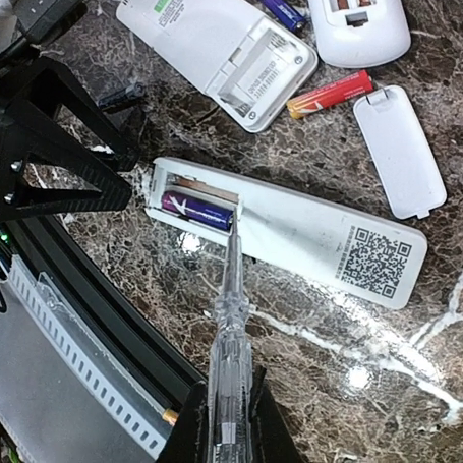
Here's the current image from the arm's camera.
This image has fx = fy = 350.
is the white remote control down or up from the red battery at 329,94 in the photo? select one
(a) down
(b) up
a

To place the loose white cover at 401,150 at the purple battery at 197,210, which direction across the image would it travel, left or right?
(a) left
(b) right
a

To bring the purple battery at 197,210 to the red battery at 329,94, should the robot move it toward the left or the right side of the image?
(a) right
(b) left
a

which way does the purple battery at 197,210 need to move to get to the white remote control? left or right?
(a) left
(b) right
b

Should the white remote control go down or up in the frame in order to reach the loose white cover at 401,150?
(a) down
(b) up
b

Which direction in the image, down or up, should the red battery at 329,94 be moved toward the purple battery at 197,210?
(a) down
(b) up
a

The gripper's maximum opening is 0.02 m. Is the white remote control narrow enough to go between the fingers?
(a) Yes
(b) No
b

